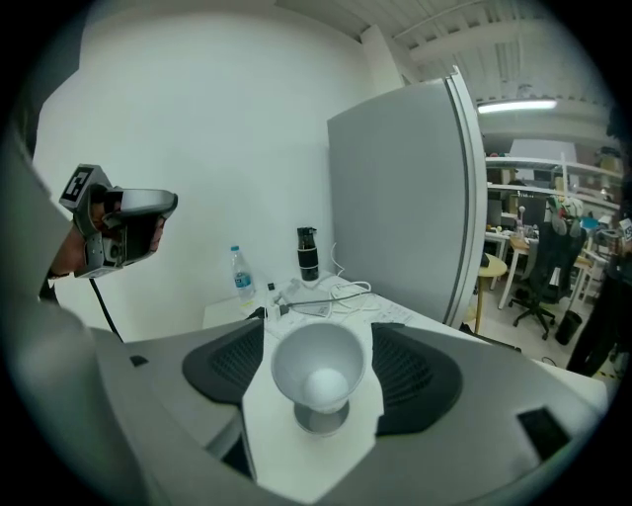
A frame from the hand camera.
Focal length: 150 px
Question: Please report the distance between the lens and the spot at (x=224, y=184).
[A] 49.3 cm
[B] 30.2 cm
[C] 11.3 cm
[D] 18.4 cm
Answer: A

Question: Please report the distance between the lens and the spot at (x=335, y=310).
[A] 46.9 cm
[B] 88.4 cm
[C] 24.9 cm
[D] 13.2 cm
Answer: A

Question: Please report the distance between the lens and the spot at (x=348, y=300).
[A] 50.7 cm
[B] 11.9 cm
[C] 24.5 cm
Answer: A

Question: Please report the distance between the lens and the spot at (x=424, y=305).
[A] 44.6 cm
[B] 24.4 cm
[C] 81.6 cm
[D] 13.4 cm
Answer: A

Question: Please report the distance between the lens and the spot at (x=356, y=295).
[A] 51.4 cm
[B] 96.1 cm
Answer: A

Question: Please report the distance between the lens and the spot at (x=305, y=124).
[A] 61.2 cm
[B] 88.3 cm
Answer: A

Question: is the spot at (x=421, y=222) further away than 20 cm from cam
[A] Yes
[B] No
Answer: A

